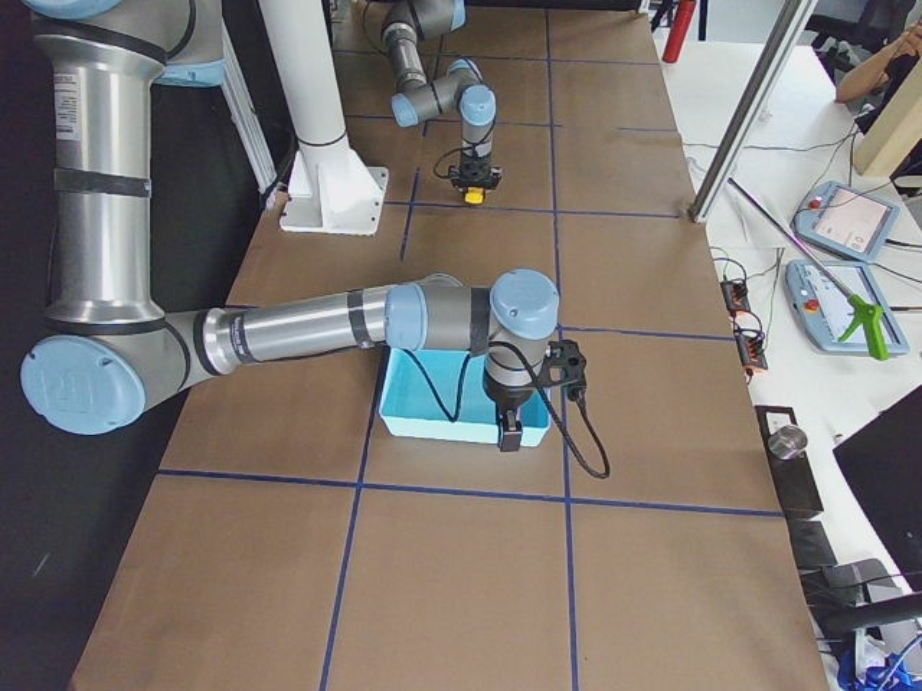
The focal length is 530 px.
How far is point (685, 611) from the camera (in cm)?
89.9
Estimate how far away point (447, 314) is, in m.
0.58
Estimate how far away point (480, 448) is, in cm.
106.4
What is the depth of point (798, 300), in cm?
139.2
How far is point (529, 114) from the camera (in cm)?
173.1
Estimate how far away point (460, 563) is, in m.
0.94
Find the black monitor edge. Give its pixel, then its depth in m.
(880, 462), 0.902 m
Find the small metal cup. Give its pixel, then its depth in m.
(788, 441), 1.091 m
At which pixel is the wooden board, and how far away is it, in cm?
(895, 130), 159.7 cm
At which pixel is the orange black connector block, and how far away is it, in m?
(751, 344), 1.285 m
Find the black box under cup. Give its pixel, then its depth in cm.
(795, 485), 106.2 cm
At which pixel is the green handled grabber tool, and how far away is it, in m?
(869, 314), 1.239 m
